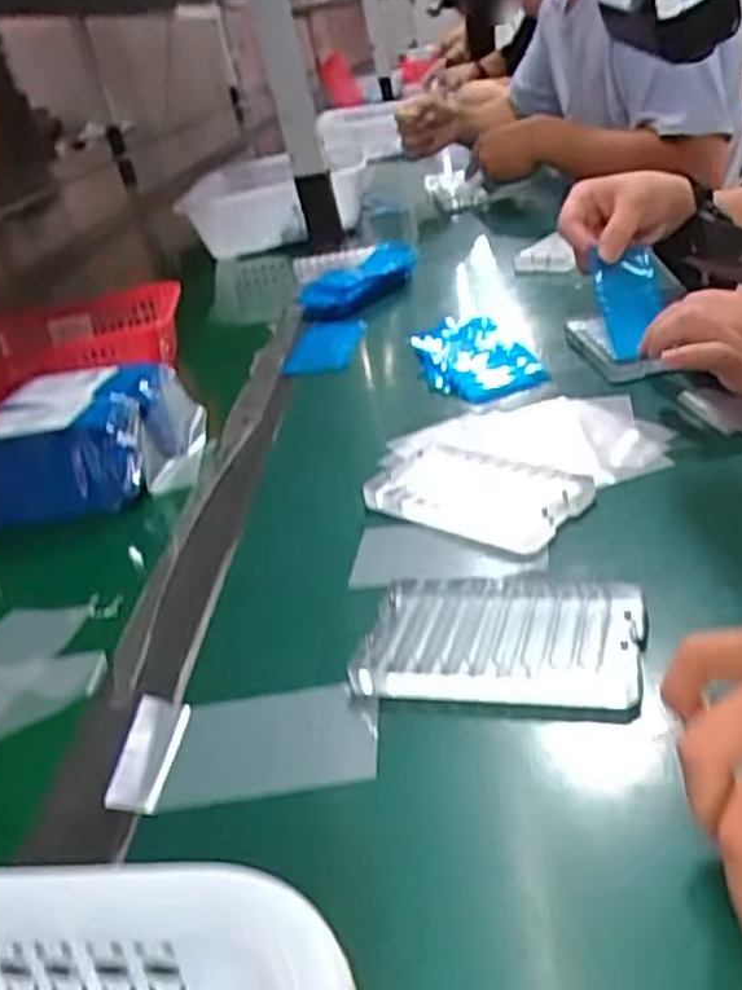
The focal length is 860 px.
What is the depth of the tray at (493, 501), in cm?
50.3
